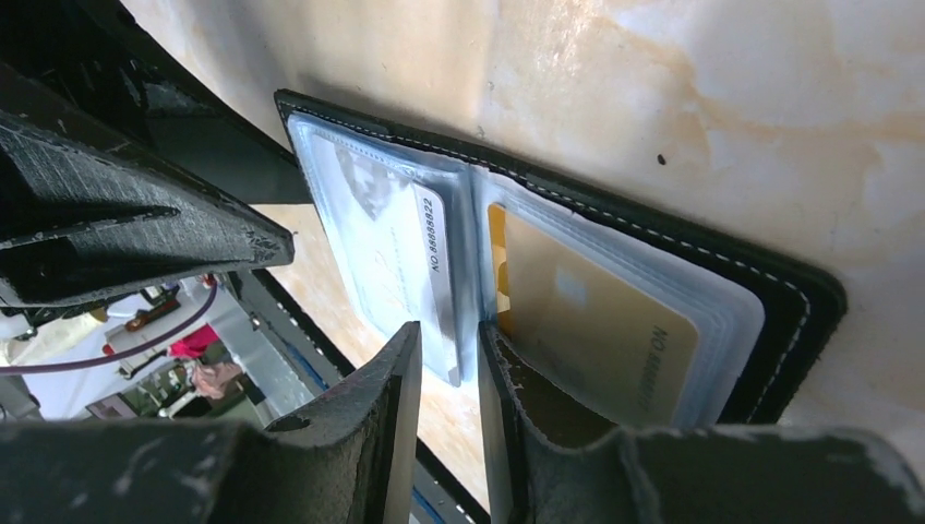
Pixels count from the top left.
Input: From the camera's view, a person staring at the grey-white card at pixel column 382, row 246 hears 'look at the yellow-orange card at pixel column 595, row 322'. Which way do they turn, left or right?
Output: right
Input: Would sliding the grey-white card at pixel column 382, row 246 leftward in the image start closing the horizontal gap to the yellow-orange card at pixel column 595, row 322?
Output: no
